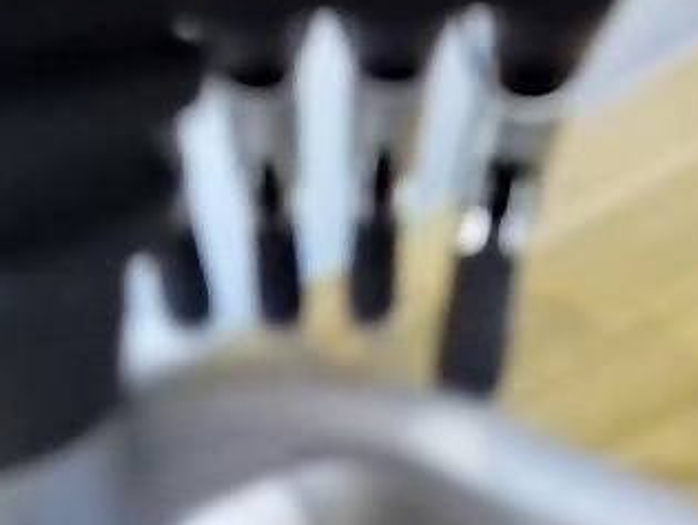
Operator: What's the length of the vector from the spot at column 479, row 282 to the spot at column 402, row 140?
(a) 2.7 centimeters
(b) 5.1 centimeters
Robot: (a)
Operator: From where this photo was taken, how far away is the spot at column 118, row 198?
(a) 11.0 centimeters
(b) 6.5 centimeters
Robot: (b)
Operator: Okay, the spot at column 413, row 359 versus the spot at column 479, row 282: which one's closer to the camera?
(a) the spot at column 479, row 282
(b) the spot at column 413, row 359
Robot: (a)
